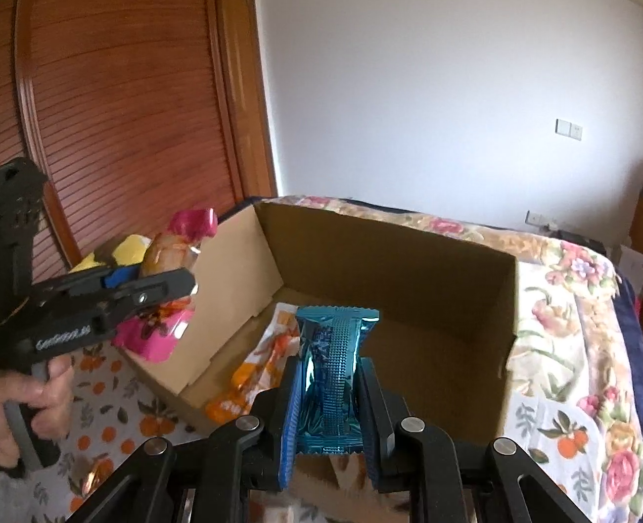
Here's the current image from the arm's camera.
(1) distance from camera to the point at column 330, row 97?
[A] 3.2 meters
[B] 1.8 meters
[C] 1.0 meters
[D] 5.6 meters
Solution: B
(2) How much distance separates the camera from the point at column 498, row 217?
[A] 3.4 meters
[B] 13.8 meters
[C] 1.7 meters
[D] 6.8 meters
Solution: C
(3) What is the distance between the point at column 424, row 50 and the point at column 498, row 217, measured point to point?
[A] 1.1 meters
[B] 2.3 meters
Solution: A
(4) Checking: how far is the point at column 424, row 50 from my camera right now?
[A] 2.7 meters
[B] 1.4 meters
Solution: B
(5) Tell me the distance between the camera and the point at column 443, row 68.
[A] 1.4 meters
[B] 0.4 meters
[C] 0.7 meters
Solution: A
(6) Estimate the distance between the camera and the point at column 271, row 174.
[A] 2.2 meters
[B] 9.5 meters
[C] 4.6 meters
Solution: A
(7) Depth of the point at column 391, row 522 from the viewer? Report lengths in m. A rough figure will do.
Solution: 0.1 meters
